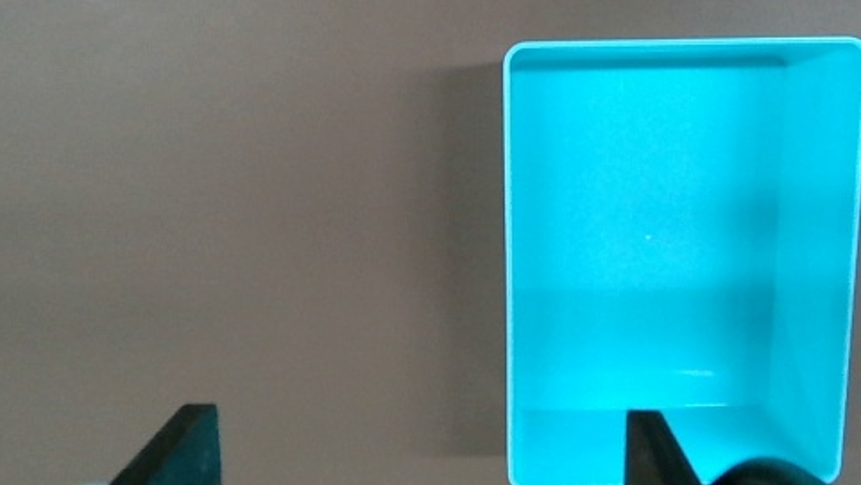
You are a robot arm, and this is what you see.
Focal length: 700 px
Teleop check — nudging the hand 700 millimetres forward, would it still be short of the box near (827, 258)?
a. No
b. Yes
a
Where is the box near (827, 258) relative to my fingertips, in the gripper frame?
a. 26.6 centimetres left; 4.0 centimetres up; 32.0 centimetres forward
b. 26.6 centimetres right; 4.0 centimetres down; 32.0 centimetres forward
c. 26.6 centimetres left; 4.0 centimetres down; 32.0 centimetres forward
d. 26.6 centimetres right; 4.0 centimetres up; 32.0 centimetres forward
b
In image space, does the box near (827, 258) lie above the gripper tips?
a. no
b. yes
b
